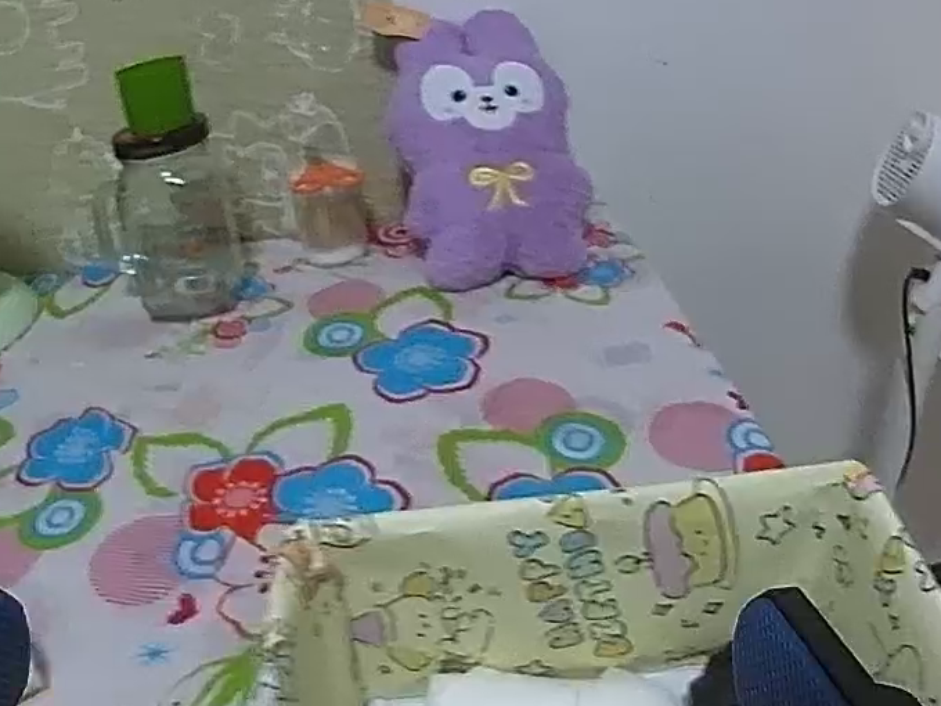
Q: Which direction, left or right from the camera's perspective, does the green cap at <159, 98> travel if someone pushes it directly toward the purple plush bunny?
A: Right.
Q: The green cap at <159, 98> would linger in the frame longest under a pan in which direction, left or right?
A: Left.
